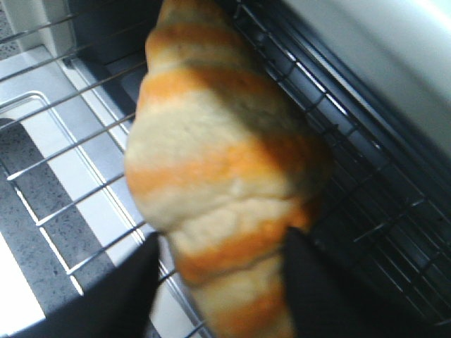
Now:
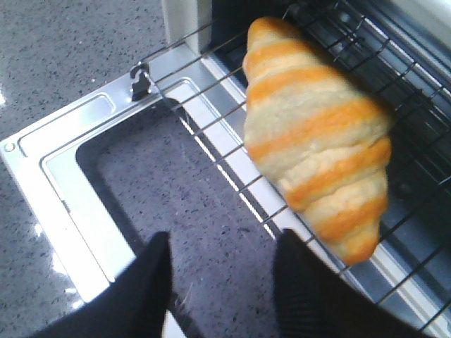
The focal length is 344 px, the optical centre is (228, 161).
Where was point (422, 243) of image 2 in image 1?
hidden
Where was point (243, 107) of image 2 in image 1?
[113, 133]
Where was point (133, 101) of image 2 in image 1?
out of view
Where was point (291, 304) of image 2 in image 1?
on the gripper
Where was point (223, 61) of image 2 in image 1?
[94, 70]
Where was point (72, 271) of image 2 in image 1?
out of view
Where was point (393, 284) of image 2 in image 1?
out of view
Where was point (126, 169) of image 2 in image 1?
out of view
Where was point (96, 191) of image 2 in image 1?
out of view
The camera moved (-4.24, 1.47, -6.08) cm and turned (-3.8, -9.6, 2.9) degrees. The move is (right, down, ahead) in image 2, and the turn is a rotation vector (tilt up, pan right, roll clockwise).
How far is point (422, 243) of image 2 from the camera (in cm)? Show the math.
Match in image 1: hidden, so can't triangulate
Estimated depth ≈ 23.5 cm
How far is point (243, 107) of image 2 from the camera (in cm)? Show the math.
Match in image 1: (113, 133)
Lens distortion: small
Corrected for the turn = (113, 133) rotated by (3.8, 9.6, -2.9) degrees = (172, 116)
Disparity in x = 172 − 243 = -71 px
Pixels from centre = 172 − 228 = -56 px
Depth = (focal length × move right − pixels from centre × move ahead) ÷ disparity = (344 × (-4.24) − (-56) × (-6.08)) ÷ (-71) = (-1458.56 − 340.48) ÷ (-71) = -1799.04 ÷ (-71) = 25.3 cm
